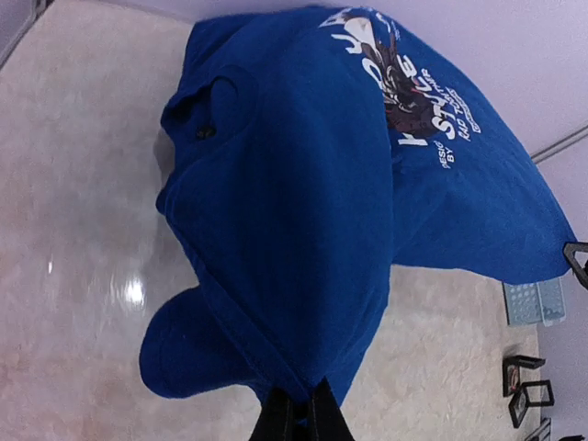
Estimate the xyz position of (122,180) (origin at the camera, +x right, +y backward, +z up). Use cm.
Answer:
(-17.4, -29.6, 4.1)

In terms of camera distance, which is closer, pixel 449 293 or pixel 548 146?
pixel 449 293

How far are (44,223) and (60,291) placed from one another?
0.067m

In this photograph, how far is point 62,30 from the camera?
0.305m

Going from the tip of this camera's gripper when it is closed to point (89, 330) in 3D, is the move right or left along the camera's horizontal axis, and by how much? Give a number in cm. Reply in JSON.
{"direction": "left", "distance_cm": 18.2}

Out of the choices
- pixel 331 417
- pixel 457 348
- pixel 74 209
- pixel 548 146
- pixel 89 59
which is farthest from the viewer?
pixel 548 146

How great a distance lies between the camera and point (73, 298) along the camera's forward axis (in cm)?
23.7

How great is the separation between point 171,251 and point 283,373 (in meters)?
0.247

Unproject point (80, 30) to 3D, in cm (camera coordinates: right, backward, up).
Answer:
(-29.0, -31.9, 25.7)

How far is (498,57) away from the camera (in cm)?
47.7

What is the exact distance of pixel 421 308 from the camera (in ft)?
1.430

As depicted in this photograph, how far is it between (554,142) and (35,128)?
1.115 m

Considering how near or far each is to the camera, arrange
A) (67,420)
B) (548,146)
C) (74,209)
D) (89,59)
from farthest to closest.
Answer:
(548,146) → (89,59) → (74,209) → (67,420)

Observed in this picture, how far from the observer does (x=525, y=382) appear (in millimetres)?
515

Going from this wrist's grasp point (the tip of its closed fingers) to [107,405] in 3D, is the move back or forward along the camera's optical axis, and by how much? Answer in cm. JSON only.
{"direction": "forward", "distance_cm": 12.4}

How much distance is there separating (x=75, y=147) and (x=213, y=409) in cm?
29.5

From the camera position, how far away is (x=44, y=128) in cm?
26.6

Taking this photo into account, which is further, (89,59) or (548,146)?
(548,146)

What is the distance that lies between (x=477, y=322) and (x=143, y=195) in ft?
1.821

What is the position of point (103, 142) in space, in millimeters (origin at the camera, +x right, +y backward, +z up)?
(-203, -297, 83)

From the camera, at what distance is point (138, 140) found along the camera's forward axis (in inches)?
12.53

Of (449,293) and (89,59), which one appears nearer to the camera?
(89,59)

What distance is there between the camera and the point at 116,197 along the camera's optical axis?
11.31 inches

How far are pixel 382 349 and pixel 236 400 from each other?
19.5cm

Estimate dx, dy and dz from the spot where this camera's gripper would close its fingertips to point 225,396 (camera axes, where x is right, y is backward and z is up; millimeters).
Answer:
(-67, -179, -116)

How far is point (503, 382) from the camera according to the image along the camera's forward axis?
0.490 metres

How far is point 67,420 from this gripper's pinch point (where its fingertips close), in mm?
252
